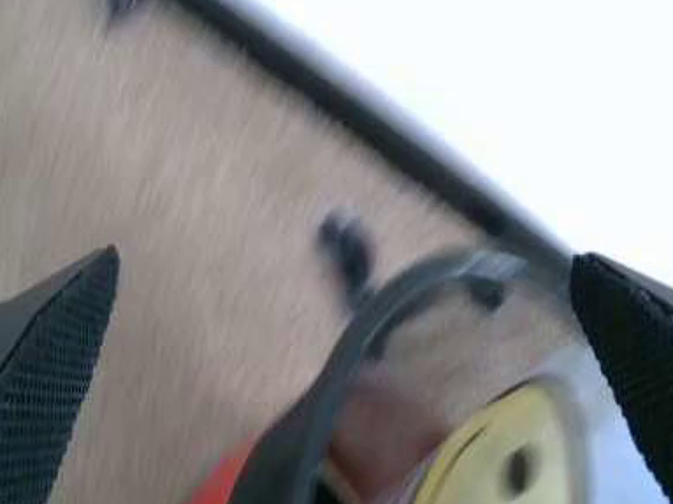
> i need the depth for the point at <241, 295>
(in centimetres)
about 44.4 cm
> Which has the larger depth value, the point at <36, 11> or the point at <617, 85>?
the point at <617, 85>
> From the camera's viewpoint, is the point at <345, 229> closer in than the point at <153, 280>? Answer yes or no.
no
